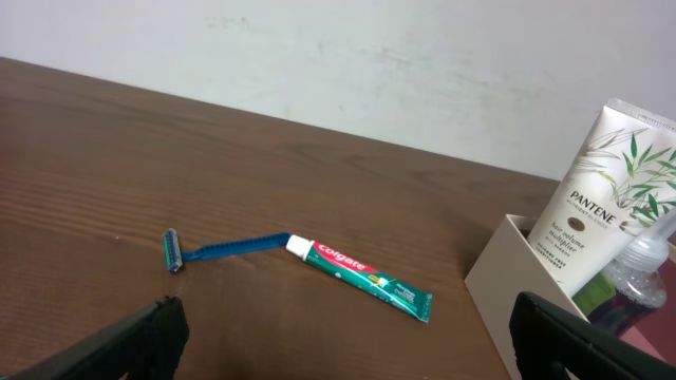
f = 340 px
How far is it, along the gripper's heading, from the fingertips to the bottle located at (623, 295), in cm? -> 12.4 cm
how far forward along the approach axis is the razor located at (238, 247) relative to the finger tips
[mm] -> 195 mm
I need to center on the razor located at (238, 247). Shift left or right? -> left
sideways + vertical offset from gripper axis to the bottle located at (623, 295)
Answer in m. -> right 0.212 m, then down 0.110 m
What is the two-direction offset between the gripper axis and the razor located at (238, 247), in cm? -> left 9.7 cm, then down 11.7 cm
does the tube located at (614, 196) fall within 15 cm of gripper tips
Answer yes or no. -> no
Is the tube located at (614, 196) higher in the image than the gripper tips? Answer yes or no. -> yes
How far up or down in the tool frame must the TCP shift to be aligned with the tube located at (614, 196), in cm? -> down 3.4 cm
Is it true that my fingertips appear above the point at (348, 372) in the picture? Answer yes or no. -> yes
